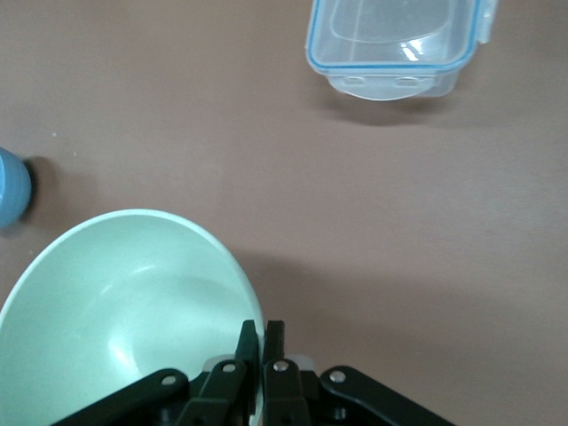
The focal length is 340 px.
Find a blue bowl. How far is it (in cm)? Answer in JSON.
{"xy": [14, 177], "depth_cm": 48.1}
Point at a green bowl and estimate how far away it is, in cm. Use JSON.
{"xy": [137, 293], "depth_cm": 20.0}
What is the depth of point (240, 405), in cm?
10.6
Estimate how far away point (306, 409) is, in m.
0.089
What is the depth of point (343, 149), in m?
0.344
